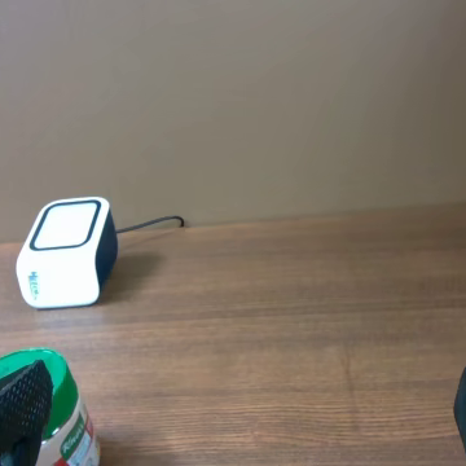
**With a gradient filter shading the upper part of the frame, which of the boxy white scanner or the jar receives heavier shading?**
the boxy white scanner

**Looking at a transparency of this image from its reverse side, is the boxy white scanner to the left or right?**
right

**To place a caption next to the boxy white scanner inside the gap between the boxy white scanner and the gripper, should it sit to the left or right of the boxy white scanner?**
right

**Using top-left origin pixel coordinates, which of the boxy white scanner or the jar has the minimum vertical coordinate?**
the boxy white scanner

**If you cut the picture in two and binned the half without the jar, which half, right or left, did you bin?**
right

